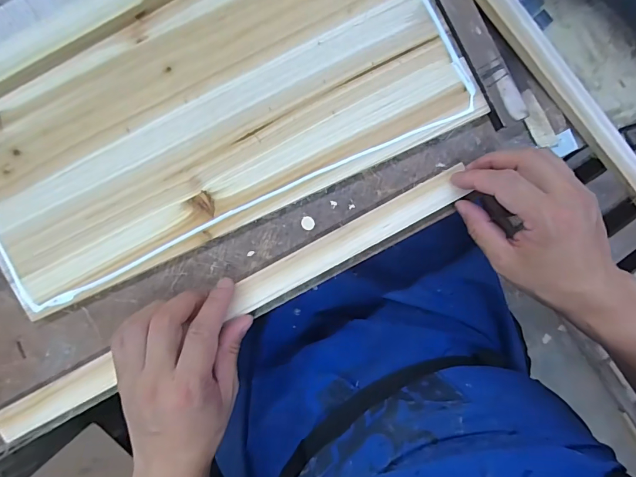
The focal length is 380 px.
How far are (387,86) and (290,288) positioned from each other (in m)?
0.194

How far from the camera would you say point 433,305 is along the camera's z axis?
413mm

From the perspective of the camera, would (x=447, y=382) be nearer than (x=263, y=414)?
Yes

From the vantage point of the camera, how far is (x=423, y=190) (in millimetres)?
328

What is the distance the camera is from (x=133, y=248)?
0.336 metres

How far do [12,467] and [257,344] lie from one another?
1132 mm

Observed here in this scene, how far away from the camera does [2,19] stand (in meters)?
0.327

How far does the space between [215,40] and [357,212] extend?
0.189m

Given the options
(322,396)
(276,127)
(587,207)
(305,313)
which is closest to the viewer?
(587,207)

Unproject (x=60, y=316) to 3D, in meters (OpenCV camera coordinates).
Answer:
(-0.219, 0.067, 0.343)

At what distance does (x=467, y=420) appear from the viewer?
0.301 m

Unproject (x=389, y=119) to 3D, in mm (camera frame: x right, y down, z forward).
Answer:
(63, -104, 327)

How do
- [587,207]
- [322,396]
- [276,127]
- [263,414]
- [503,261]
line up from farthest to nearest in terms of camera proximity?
1. [263,414]
2. [322,396]
3. [276,127]
4. [503,261]
5. [587,207]

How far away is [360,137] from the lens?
330mm

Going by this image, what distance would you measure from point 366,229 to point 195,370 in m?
0.172

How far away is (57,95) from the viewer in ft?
1.100

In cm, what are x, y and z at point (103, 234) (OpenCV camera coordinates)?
(-17.9, -0.4, 33.4)

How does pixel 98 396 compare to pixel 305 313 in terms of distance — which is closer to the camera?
pixel 98 396

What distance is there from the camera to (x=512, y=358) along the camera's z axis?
421 millimetres

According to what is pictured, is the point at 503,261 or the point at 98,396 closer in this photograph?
the point at 503,261

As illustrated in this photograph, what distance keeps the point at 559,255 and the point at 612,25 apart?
243mm

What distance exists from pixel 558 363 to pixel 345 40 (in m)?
1.068

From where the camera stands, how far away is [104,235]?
335 mm
